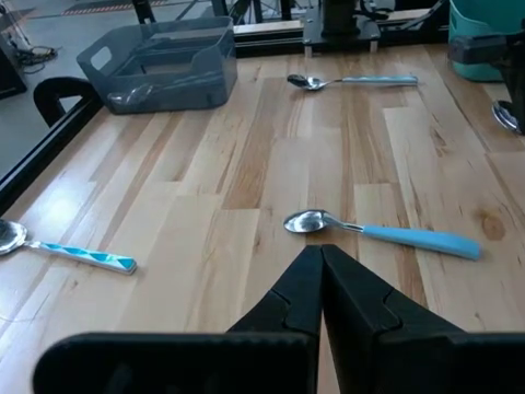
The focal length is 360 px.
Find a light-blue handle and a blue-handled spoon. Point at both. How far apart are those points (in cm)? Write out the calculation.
Light-blue handle: at (445, 242), depth ~ 27.2 cm
Blue-handled spoon: at (308, 220), depth ~ 30.9 cm
Difference in the image plane ~ 10.5 cm
Depth difference = 30.9 - 27.2 = 3.7 cm
Distance = sqrt(difference in the image plane**2 + depth difference**2) = sqrt(10.5**2 + 3.7**2) = 11.1 cm
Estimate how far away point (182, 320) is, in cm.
25.8
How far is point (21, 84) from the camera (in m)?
2.98
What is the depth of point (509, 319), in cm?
23.1
